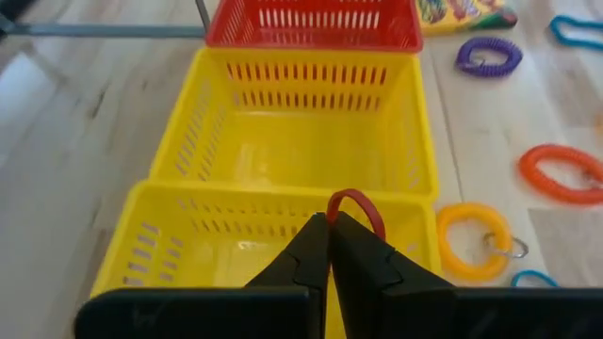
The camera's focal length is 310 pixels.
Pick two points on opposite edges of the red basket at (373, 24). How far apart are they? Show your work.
True span ≈ 15.1 cm
Edge pixels: (211, 26), (419, 26)
Apparent span = 419 - 211 = 208 px
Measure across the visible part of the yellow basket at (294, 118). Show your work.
True span ≈ 15.0 cm
Edge pixels: (175, 108), (428, 128)
Apparent span = √((428 - 175)² + (128 - 108)²) = 254 px
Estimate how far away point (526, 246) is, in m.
0.193
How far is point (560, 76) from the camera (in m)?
0.267
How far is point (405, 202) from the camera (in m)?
0.148
